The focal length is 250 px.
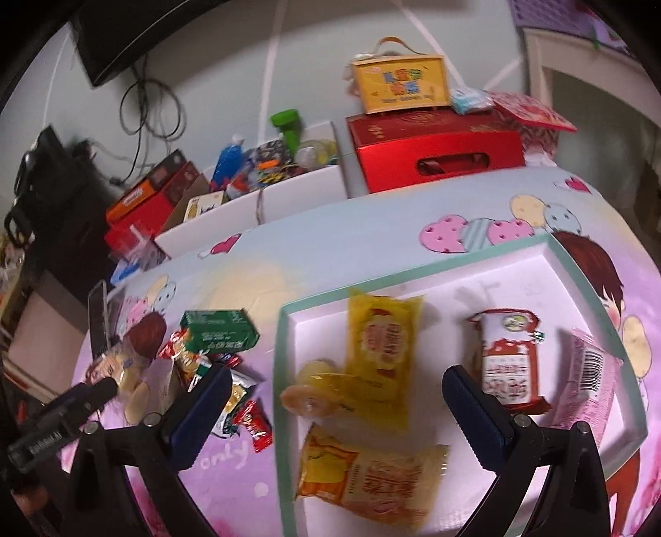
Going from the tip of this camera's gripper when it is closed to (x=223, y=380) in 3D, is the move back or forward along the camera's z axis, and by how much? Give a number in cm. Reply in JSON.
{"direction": "back", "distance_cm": 3.7}

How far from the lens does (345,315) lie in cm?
24.1

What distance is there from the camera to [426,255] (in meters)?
0.259

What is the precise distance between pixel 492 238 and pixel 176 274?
47.2cm

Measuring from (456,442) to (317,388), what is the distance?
110 millimetres

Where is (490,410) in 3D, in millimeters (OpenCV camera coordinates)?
(52, 40, 67)

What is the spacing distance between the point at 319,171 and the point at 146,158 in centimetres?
64.6

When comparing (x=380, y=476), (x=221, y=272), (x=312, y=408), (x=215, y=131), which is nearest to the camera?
(x=380, y=476)

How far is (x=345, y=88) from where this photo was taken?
18.77 inches

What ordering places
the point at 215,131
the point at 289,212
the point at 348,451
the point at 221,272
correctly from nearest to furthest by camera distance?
the point at 348,451 → the point at 221,272 → the point at 289,212 → the point at 215,131

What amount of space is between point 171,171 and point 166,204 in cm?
12.4

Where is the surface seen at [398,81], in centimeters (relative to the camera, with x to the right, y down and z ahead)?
(13.5, -44.5, 39.1)

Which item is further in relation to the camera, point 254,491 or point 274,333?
point 274,333

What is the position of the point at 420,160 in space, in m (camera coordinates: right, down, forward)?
(0.146, -0.224, 0.376)

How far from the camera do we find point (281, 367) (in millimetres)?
209

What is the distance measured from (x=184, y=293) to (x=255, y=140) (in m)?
0.480

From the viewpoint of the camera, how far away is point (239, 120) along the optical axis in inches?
20.87

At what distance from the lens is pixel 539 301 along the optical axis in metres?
0.182

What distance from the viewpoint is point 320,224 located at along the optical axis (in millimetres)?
343

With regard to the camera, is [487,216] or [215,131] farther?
[215,131]

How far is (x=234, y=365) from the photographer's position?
24.0 centimetres

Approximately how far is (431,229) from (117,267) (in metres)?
0.771

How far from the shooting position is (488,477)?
0.118 metres

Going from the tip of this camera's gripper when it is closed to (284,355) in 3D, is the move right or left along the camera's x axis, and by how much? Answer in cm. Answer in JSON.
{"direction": "left", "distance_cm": 4.6}

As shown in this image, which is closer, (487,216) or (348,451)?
(348,451)

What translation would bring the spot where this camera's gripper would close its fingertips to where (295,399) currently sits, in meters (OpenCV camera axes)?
(-0.030, 0.042, 0.044)

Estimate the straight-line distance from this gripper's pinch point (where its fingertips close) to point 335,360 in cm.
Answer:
9.1
